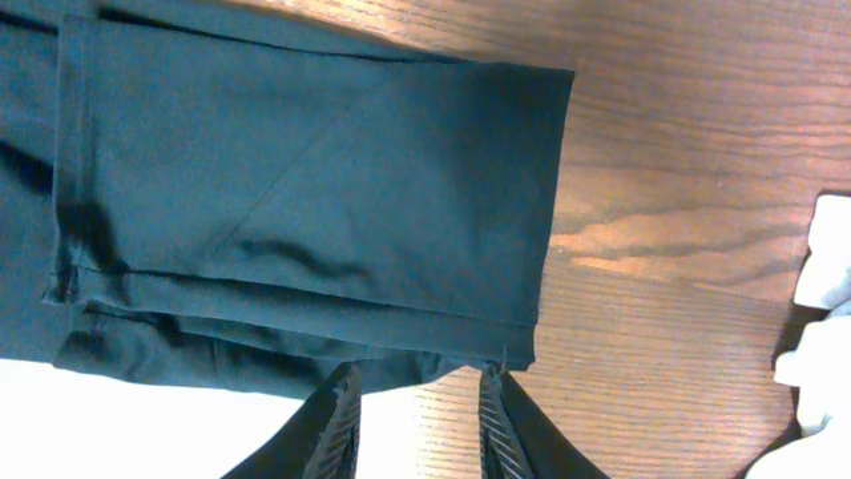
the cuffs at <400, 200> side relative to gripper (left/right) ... left
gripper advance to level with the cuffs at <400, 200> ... 13.5 cm
